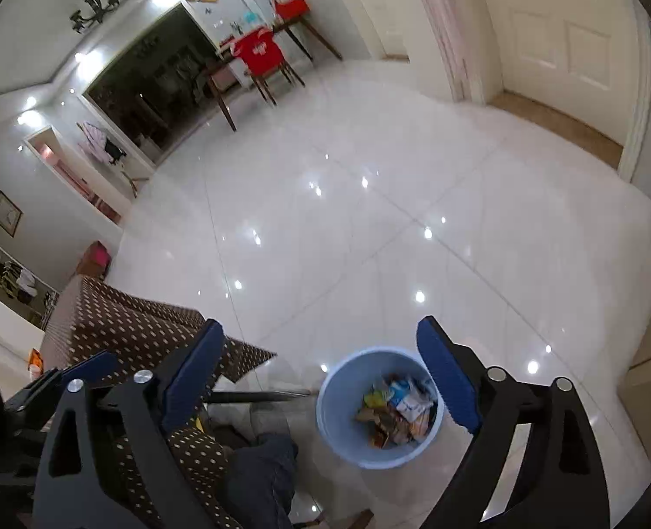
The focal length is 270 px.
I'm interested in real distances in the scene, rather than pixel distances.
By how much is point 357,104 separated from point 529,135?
113.6 centimetres

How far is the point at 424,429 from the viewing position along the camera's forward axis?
0.524 m

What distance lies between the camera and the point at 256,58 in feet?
6.301

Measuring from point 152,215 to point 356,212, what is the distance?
7.924 ft

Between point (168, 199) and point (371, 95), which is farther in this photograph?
point (168, 199)

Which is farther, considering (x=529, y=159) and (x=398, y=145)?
(x=398, y=145)

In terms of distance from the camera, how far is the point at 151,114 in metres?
3.679

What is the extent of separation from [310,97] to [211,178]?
1104mm

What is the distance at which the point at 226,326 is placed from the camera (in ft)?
3.640

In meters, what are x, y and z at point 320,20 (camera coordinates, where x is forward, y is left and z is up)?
(1.954, 0.035, 2.542)

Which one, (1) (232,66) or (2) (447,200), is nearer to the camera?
(2) (447,200)

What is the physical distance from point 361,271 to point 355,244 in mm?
120

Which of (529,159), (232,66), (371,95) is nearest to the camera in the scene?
(529,159)

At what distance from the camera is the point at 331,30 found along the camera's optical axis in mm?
2000

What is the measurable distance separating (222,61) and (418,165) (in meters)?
2.360

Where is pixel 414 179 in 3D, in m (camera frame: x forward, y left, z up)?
(1.030, -0.369, 0.345)

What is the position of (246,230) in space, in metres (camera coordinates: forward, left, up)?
(1.389, 0.421, 0.177)

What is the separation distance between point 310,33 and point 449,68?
223.4cm

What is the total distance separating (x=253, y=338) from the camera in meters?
1.010

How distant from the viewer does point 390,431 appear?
56.1 centimetres

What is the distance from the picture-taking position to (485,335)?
63.9 centimetres

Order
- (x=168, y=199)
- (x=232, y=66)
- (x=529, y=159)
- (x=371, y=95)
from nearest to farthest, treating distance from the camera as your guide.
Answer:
(x=529, y=159), (x=371, y=95), (x=168, y=199), (x=232, y=66)

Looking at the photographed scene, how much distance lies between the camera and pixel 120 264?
2.300 m
